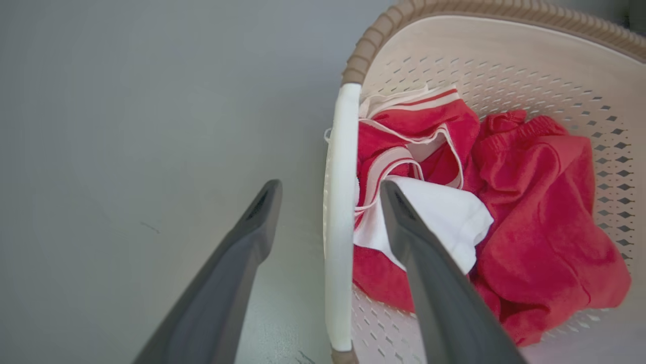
Give me the depth of the spot at pixel (372, 123). [cm] Say it as you would aloud.
Nineteen centimetres.
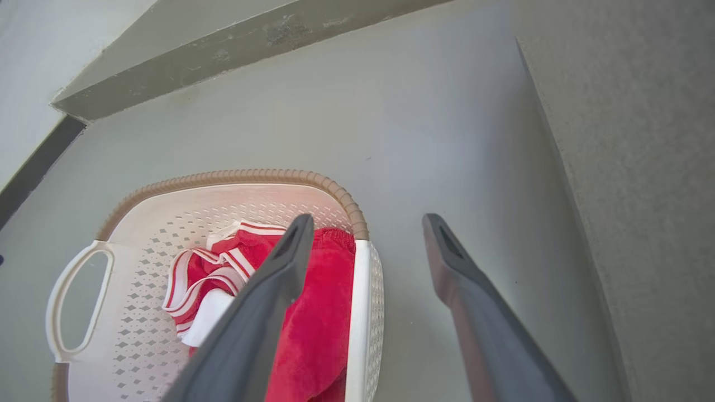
Give me the depth of the spot at pixel (79, 61). [cm] Say it as you would aloud.
Sixty centimetres.
